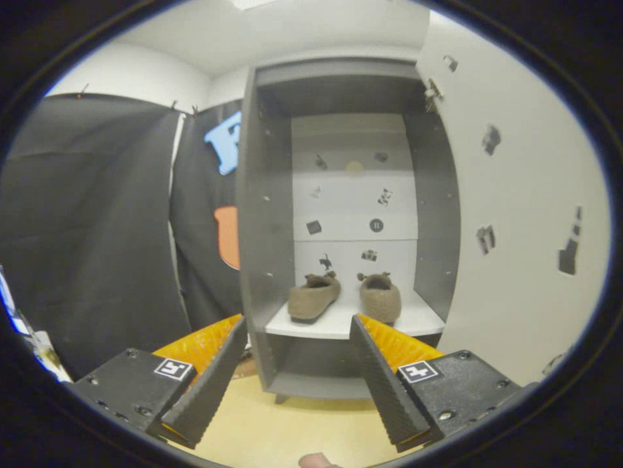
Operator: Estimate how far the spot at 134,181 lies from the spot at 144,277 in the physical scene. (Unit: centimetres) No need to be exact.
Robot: About 51 cm
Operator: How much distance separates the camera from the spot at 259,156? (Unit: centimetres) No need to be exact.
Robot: About 37 cm
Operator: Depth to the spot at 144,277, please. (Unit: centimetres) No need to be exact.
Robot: About 71 cm
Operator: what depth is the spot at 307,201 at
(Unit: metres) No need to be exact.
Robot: About 0.59 m
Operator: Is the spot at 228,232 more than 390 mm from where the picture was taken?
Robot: Yes
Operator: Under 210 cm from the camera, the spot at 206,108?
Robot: Yes
